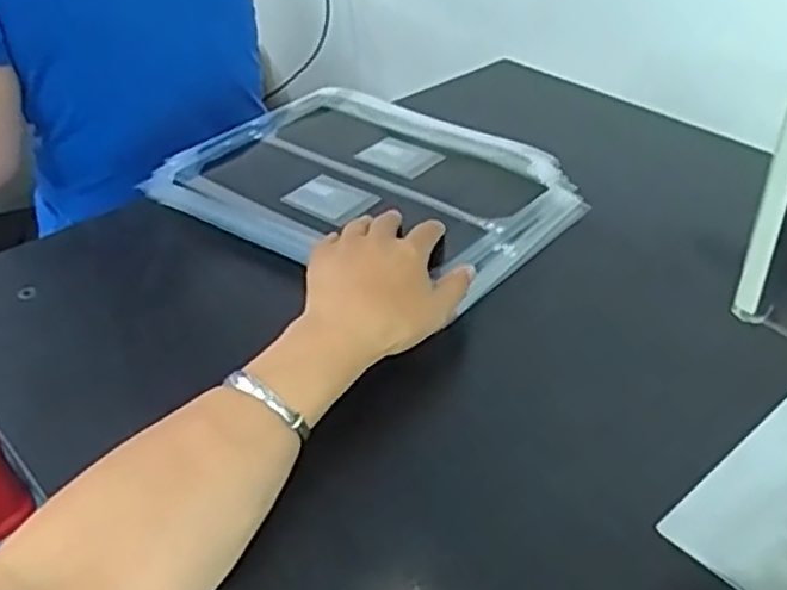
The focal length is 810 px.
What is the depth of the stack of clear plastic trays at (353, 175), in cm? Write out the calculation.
Endpoints: (142, 186), (588, 206)
Real size ≈ 38.6 cm
Size in pixels = √((588 - 142)² + (206 - 186)²) = 446 px
Depth = focal length · real size / size in pixels = 810 · 38.6 / 446 = 70.1 cm
